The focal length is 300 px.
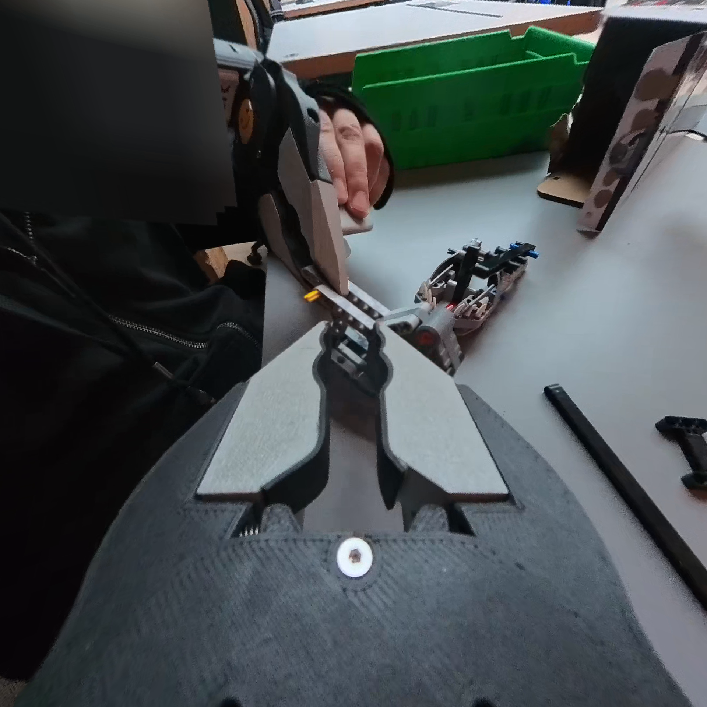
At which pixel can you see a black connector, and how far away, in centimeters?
(688, 451), 16.8 centimeters

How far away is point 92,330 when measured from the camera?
0.717 ft

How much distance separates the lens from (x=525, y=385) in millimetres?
208

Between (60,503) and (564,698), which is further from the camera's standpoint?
(60,503)

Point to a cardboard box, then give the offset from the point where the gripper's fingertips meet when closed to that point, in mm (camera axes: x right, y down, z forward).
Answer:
[631,115], offset (223, -177, 84)

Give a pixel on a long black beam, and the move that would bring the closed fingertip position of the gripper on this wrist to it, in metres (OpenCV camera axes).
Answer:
[612,470], offset (0.144, 0.079, 0.012)

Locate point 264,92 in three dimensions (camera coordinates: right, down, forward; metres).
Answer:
(-0.054, -0.158, 0.180)

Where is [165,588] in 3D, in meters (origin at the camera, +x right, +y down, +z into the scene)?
(-0.029, 0.036, 0.046)

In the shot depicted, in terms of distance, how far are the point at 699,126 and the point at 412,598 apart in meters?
0.706

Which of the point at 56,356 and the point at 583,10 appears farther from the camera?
the point at 583,10

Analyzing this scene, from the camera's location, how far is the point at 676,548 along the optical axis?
141mm

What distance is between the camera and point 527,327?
23.9 cm

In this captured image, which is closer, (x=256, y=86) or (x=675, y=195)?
(x=256, y=86)

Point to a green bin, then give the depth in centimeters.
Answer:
(459, 107), 37.7 centimeters

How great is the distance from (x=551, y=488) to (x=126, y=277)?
321mm

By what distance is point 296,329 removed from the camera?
0.874ft

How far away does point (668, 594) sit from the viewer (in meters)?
0.137

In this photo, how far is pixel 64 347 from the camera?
0.199 m

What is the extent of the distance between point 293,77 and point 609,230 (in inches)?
12.82

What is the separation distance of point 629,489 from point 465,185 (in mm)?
379

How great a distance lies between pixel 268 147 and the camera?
0.193 m
